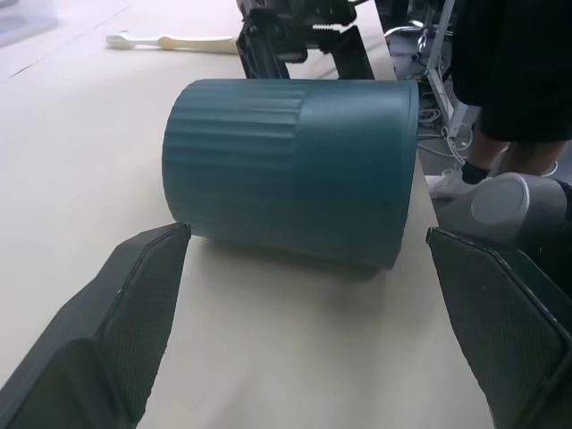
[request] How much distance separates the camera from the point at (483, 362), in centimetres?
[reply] 7.3 cm
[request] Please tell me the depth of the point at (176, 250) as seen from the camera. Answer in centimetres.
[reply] 8.9 cm
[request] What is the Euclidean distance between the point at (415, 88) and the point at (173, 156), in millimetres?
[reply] 102 mm
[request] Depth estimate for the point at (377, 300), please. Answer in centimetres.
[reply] 15.8 cm
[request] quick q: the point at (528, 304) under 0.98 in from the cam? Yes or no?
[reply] no
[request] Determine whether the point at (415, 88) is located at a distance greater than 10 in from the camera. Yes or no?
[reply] no
